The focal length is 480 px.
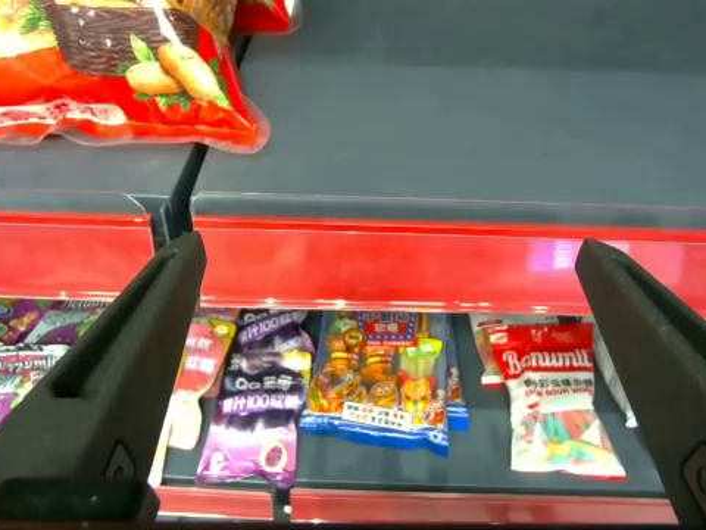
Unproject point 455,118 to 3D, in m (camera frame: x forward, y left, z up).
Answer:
(0.245, -0.051, 0.073)

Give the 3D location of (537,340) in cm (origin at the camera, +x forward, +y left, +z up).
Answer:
(55.9, -21.3, -8.8)

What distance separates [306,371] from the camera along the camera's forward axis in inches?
21.56

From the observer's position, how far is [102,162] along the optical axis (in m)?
0.218

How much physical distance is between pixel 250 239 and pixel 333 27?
7.15 inches

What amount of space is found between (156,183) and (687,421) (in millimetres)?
201

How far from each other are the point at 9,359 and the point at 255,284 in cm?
50.3

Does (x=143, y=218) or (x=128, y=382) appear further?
(x=143, y=218)

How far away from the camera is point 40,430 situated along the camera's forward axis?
0.071 meters

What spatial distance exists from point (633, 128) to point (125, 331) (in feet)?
0.808

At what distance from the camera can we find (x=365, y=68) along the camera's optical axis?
0.912 ft

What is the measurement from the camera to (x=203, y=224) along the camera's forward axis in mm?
200

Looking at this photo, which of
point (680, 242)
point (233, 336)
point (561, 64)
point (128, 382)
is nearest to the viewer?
point (128, 382)

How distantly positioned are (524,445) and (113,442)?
503mm

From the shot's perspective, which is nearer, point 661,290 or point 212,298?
point 661,290

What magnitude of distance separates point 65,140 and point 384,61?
0.566ft

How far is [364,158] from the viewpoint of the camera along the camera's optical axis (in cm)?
22.1

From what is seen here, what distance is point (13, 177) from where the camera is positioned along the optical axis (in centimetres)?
21.1

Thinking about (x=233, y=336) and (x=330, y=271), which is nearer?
(x=330, y=271)

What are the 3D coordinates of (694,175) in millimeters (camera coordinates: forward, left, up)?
(213, -151, 39)

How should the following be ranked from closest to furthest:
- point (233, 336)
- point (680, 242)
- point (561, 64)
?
point (680, 242) < point (561, 64) < point (233, 336)

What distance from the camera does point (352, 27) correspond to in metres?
0.312

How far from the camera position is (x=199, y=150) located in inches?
9.05
